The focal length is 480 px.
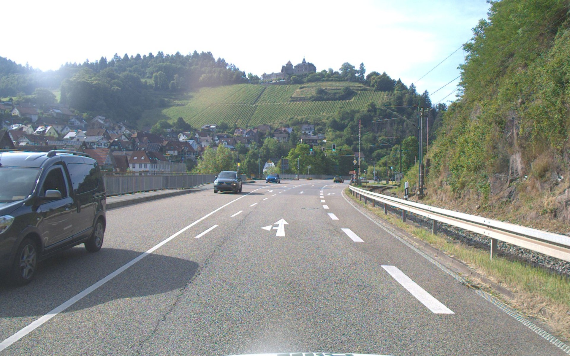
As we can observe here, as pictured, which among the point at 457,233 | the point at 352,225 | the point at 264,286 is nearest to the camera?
the point at 264,286

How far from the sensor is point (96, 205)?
29.4 ft

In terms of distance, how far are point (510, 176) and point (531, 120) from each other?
2930mm

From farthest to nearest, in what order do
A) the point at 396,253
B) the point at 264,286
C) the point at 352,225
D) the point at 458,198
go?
the point at 458,198 → the point at 352,225 → the point at 396,253 → the point at 264,286

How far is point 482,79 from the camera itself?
30.4 metres

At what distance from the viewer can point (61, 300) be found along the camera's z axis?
18.9 ft

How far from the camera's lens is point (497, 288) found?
684 cm

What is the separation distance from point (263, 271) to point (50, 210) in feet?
11.1

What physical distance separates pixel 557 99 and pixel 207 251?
17.3 m

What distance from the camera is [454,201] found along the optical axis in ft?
101

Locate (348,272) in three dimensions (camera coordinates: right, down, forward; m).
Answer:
(0.96, 1.52, 7.87)

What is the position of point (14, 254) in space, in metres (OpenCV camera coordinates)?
(-3.86, 1.06, 6.71)

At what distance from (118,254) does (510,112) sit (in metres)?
20.9

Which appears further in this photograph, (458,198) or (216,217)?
(458,198)

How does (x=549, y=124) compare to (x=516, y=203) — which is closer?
(x=549, y=124)

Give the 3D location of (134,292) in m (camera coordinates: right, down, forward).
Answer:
(-2.00, 1.44, 6.20)

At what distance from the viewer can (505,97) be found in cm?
2502

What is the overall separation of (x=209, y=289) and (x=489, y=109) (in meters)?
24.4

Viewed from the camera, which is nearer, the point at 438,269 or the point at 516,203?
the point at 438,269

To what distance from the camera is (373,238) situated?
12351 millimetres

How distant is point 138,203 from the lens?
23037 millimetres

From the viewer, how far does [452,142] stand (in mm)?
34250

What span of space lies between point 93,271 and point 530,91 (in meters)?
21.7
